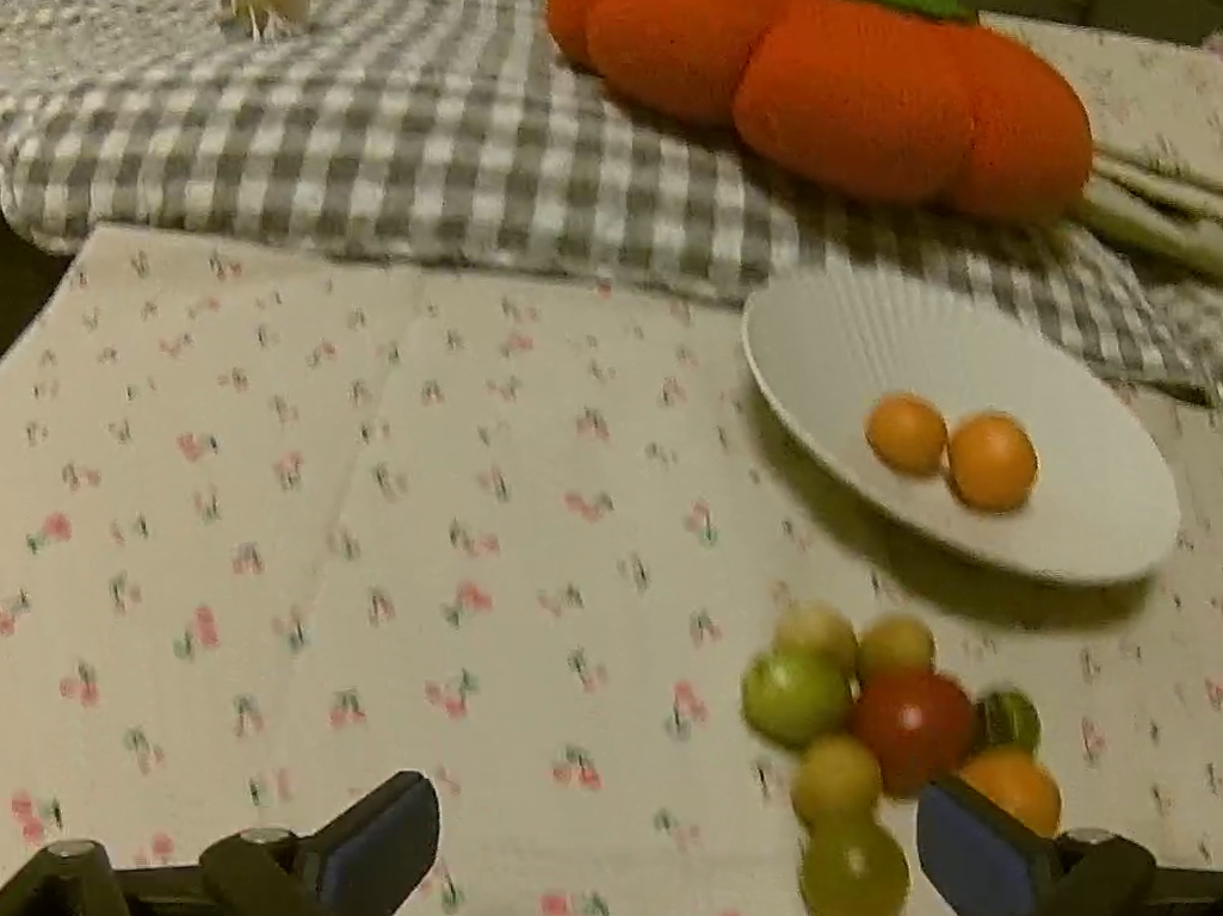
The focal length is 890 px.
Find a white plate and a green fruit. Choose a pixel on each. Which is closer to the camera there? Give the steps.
White plate: pixel (825, 339), depth ≈ 40.4 cm
Green fruit: pixel (798, 700), depth ≈ 25.4 cm
Compare the depths: 25.4 < 40.4
Answer: green fruit
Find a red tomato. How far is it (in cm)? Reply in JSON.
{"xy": [912, 716], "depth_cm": 25.3}
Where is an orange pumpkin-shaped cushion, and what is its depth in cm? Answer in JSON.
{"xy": [871, 103], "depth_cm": 40.4}
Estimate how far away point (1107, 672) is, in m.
0.32
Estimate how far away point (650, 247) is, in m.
0.43
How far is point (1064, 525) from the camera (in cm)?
36.5
